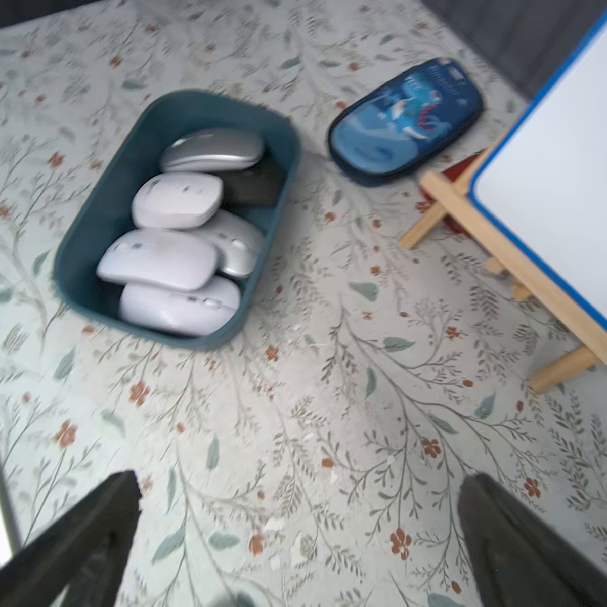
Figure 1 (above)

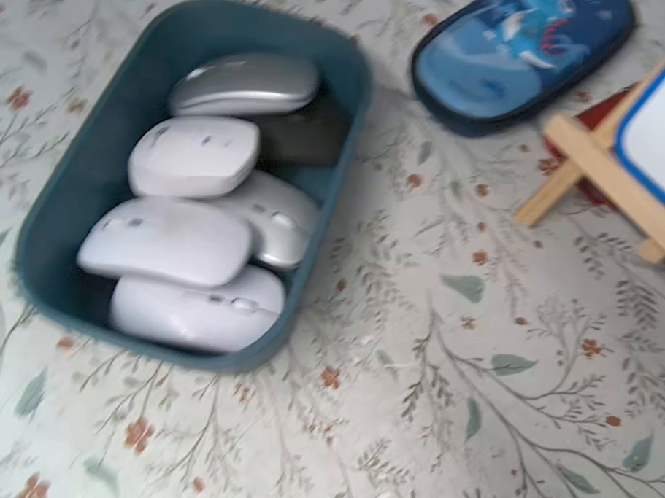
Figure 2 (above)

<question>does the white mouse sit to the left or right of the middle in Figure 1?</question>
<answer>Left</answer>
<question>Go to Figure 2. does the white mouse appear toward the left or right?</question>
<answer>Left</answer>
